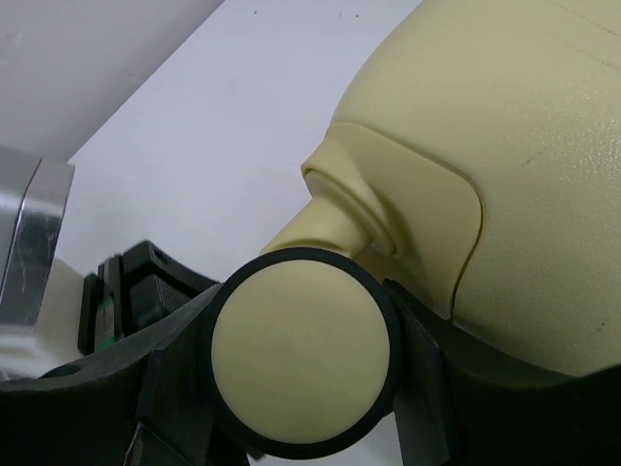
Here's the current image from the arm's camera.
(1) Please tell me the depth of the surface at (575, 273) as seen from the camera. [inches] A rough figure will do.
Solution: 4 inches.
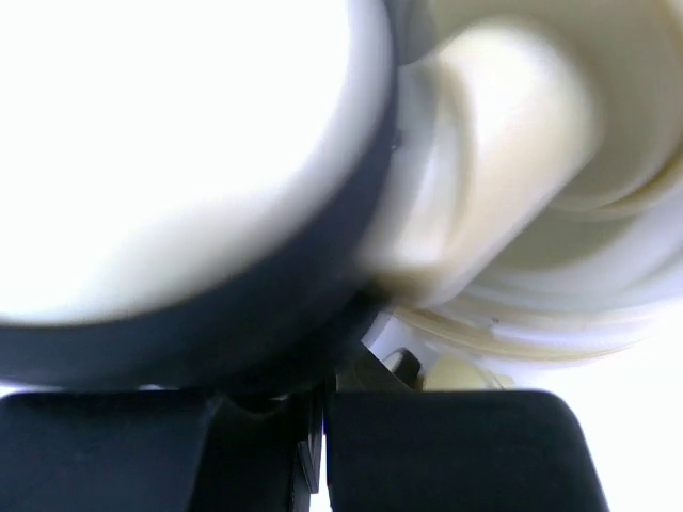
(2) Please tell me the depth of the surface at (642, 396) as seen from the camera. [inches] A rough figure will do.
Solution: 9 inches.
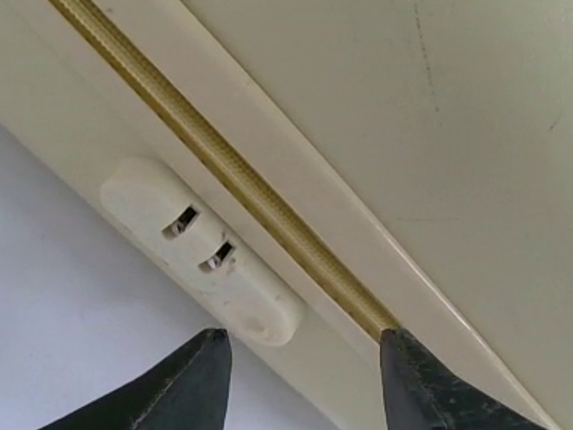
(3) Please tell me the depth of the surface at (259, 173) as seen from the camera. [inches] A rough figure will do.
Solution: 7 inches.
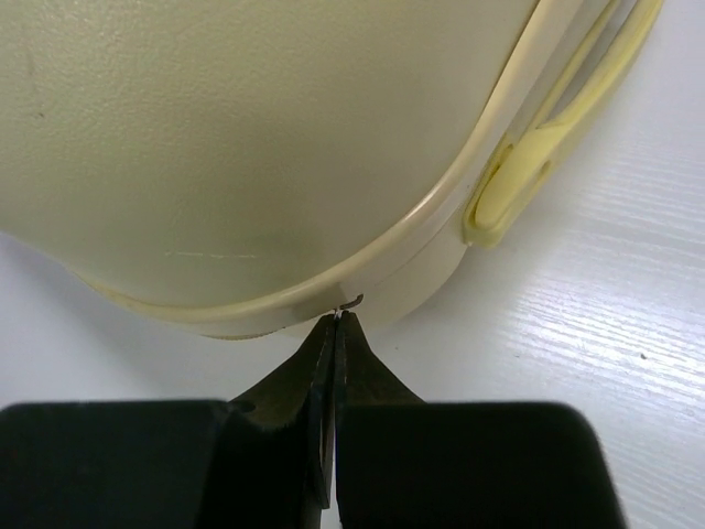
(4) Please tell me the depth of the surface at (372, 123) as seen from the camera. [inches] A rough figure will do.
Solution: 4 inches.
